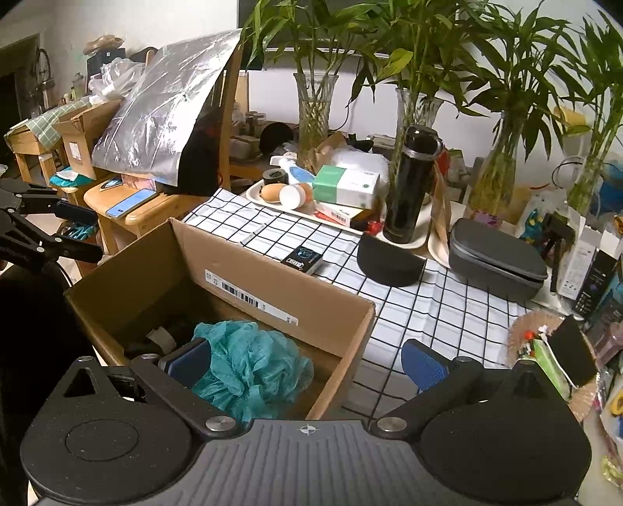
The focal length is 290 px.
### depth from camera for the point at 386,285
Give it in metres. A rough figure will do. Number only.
0.49

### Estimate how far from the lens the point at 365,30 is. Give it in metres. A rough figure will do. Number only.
0.43

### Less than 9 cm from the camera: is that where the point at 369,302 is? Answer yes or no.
No

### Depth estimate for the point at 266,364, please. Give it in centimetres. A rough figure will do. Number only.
24

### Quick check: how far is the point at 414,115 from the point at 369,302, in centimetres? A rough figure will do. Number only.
49

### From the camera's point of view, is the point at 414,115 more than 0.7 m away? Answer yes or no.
No

